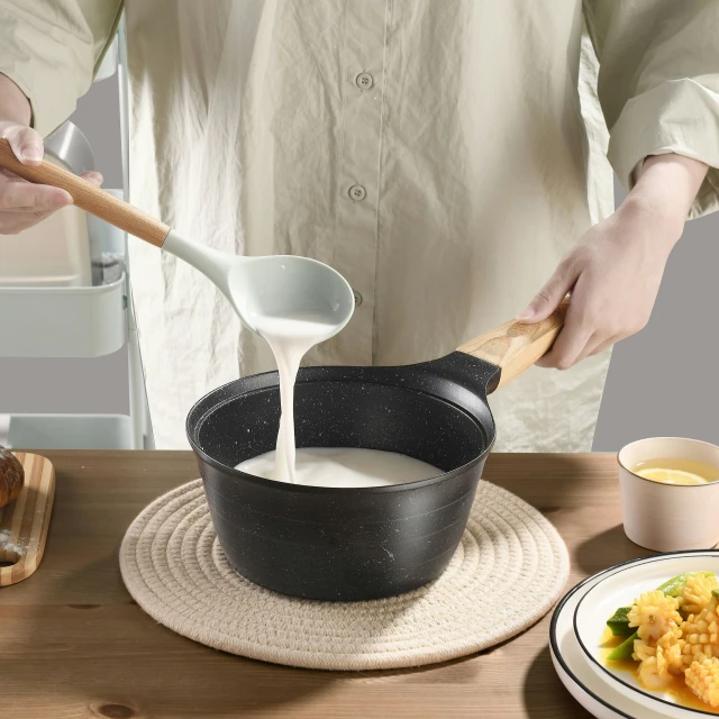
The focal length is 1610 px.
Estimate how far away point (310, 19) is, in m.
1.268
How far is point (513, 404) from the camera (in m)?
1.407
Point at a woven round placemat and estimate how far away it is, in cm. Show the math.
Pixel: (346, 631)
Opposite edges: (127, 588), (558, 594)
Apparent size = √((558 − 127)² + (594 − 588)²) = 431 px
True size ≈ 27.1 cm
Distance from the camera = focal length × true size ÷ apparent size = 1610 × 27.1 ÷ 431 = 101.2 cm
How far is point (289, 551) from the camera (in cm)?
97.7
